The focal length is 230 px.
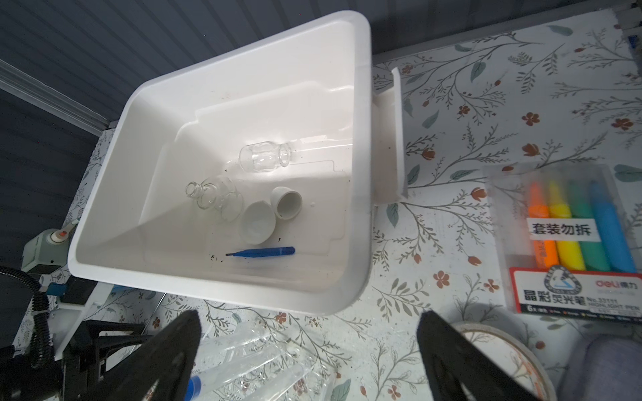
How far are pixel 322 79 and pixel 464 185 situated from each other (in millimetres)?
210

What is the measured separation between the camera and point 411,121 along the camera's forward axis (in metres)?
0.329

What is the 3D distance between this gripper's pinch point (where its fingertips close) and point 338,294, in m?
0.040

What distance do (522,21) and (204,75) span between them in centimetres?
44.6

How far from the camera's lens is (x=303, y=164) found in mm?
372

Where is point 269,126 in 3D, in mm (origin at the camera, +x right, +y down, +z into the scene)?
(-60, -98, 341)

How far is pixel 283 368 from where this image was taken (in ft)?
0.949

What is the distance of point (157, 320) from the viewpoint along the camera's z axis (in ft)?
1.280

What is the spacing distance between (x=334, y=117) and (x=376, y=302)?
0.749 feet

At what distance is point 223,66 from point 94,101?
2.174ft

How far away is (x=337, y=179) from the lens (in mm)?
342

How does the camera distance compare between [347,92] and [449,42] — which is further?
[449,42]

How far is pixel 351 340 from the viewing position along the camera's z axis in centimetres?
27.1

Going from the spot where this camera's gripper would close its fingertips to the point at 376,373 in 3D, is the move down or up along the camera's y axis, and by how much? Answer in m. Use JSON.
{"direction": "down", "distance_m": 0.136}

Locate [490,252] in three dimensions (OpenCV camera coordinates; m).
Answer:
(0.199, 0.059, 0.246)

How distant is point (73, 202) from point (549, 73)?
1.029 m

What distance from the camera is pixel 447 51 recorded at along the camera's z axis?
1.119 ft

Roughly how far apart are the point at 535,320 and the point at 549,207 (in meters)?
0.106

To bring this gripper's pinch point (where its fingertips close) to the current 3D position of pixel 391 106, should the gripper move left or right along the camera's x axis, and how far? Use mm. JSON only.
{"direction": "right", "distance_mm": 67}

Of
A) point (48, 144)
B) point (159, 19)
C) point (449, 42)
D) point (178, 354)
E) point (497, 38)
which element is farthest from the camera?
point (48, 144)

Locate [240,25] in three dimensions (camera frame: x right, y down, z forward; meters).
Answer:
(-0.121, -0.280, 0.396)

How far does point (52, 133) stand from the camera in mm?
638

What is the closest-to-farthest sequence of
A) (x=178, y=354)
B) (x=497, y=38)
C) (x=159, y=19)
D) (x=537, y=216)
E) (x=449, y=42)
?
(x=178, y=354) < (x=537, y=216) < (x=497, y=38) < (x=449, y=42) < (x=159, y=19)

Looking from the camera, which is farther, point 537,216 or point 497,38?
point 497,38

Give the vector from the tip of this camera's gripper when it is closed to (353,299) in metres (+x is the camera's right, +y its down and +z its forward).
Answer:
(0.026, 0.005, 0.034)

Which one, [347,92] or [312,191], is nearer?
[347,92]

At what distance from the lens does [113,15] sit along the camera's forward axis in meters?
0.405
